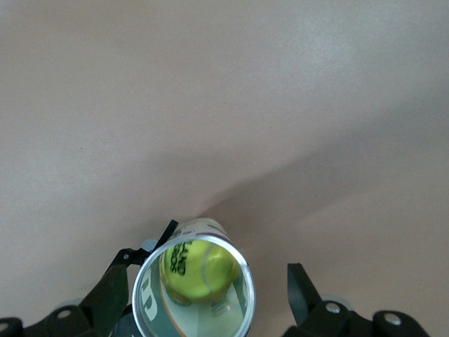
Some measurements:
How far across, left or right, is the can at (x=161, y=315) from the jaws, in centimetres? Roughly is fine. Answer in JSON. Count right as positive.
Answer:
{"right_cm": -4}
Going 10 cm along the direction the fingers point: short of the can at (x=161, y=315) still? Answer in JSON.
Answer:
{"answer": false}
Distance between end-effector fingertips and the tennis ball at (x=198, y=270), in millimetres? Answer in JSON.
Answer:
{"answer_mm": 99}
